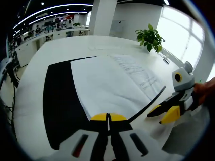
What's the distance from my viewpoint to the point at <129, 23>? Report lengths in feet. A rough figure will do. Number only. 7
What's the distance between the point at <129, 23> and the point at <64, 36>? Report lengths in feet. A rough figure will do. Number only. 8
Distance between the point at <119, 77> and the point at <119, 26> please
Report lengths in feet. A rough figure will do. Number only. 11
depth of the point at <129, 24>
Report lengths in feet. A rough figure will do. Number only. 7
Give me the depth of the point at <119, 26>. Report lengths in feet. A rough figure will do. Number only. 8
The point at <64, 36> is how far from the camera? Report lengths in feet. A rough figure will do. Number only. 5
